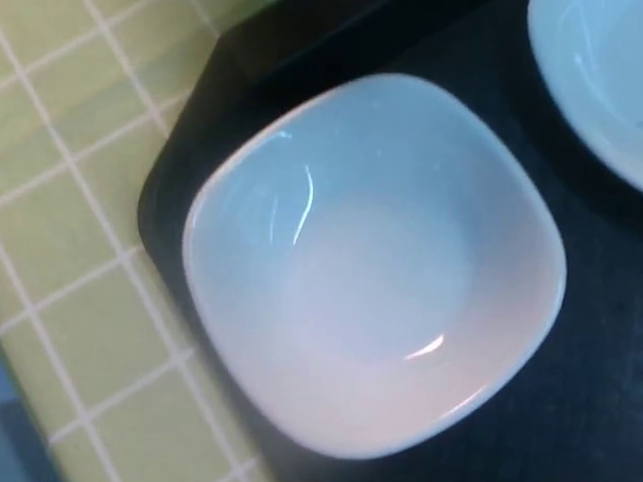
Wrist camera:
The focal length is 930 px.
<question>how wide the white plate at (378, 268) is? Answer in centimetres. Answer in a sentence.</question>
<answer>The white plate at (378, 268) has a width of 12.8 cm.</answer>
